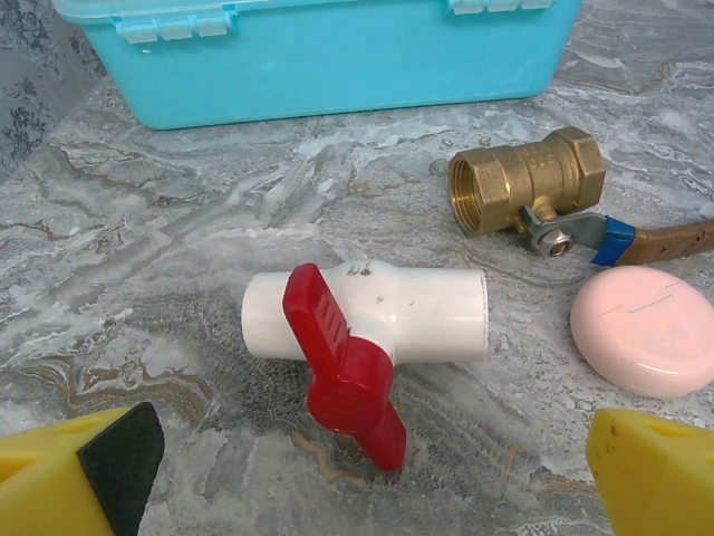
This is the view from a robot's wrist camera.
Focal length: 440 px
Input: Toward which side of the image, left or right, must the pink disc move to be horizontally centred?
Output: left
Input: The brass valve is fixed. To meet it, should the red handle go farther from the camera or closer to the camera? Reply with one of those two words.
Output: farther
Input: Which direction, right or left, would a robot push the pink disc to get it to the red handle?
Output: left
